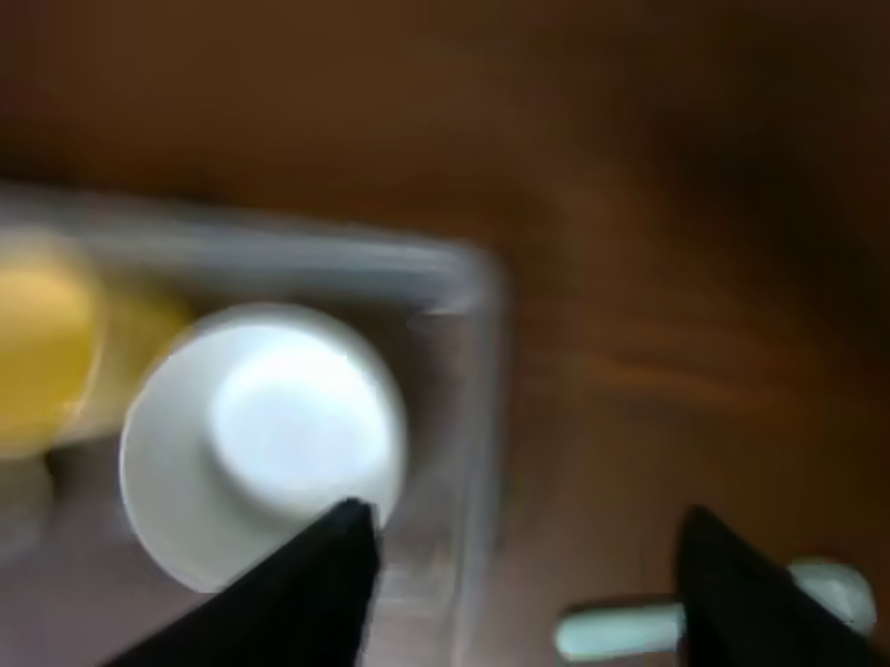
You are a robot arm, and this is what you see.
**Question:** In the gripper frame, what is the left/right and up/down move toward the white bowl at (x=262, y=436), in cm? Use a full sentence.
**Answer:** It's 12.9 centimetres to the left and 10.1 centimetres down in the gripper's frame.

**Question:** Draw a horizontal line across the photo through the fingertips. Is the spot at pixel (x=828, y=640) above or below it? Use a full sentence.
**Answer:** In the photo, the spot at pixel (x=828, y=640) is below the fingertips.

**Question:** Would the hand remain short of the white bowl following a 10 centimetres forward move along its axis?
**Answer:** yes

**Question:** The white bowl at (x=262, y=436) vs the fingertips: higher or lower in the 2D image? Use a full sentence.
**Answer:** In the 2D image, the white bowl at (x=262, y=436) appears higher than the fingertips.

